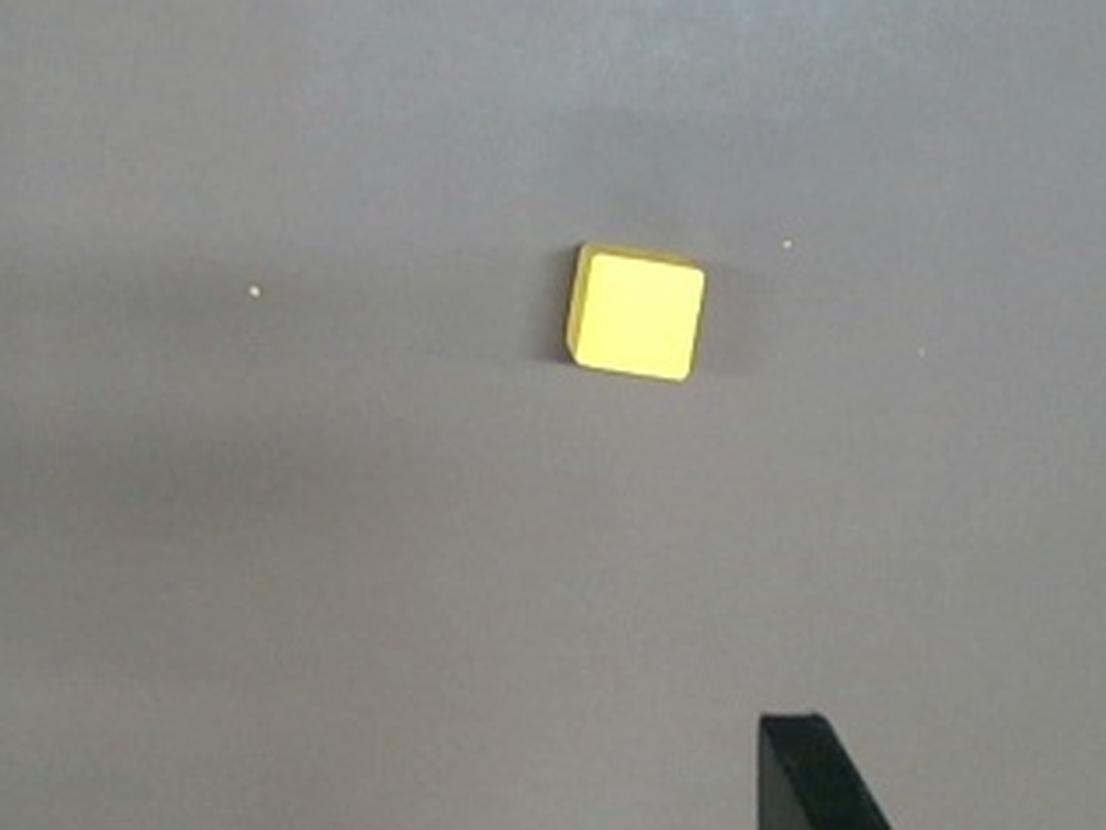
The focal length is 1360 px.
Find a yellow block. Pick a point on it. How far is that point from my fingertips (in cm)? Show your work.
Where the fingertips would meet: pixel (360, 744), depth ≈ 16.4 cm
Yellow block: pixel (631, 323), depth ≈ 58.7 cm
Ahead = object depth − fingertip depth = 58.7 − 16.4 = 42.3 cm
Right of the fingertips ≈ 8.9 cm
Down from the fingertips ≈ -2.8 cm
Distance = √(ahead² + right² + down²) = √(42.3² + 8.9² + (-2.8)²) = 43.3 cm
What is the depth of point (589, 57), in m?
0.62
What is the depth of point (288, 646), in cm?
65.2
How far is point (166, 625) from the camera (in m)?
0.65
